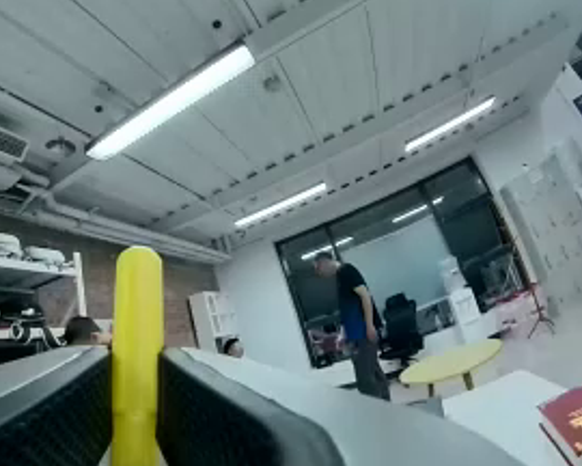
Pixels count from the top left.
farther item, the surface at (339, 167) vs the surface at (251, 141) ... surface at (339, 167)
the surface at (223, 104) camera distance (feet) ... 8.5
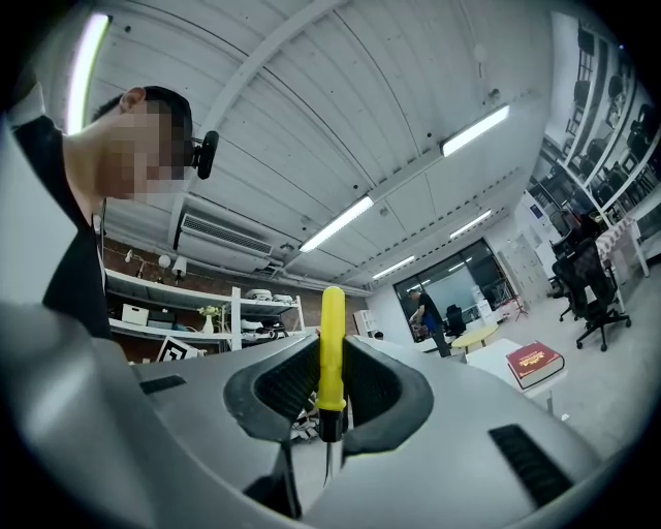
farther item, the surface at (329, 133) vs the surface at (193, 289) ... surface at (193, 289)
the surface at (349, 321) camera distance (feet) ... 14.6
